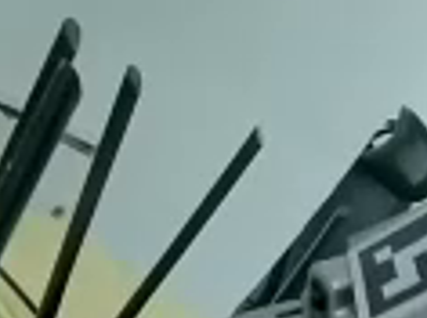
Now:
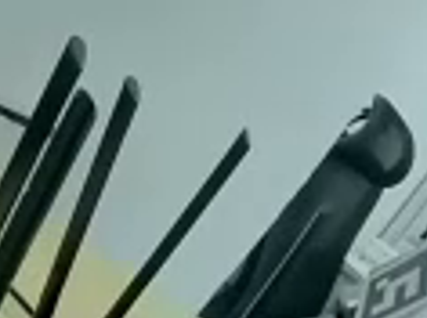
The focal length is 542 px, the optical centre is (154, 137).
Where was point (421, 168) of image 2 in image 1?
out of view
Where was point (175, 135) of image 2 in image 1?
[184, 135]
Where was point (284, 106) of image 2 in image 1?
[305, 116]
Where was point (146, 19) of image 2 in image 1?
[163, 25]
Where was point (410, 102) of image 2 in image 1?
out of view
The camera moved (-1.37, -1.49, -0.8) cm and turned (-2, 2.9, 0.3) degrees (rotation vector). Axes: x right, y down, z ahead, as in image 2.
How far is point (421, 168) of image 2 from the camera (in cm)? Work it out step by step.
Same point in image 1: out of view, so can't triangulate
Estimated depth: about 194.0 cm
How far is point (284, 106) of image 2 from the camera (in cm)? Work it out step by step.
Same point in image 1: (305, 116)
Lens distortion: small
Without the rotation = (305, 116) rotated by (2, -2.9, -0.3) degrees = (276, 97)
Parallax in y = 97 - 106 = -9 px, too small to triangulate
Estimated depth: about 88.8 cm
